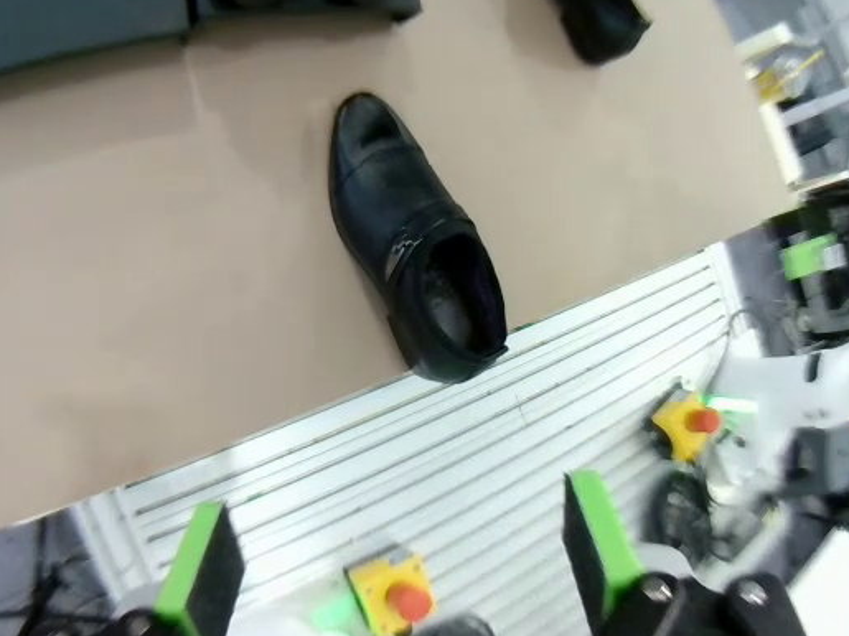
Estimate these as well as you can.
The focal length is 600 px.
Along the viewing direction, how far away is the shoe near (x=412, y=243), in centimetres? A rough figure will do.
46
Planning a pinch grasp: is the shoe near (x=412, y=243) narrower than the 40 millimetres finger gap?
no
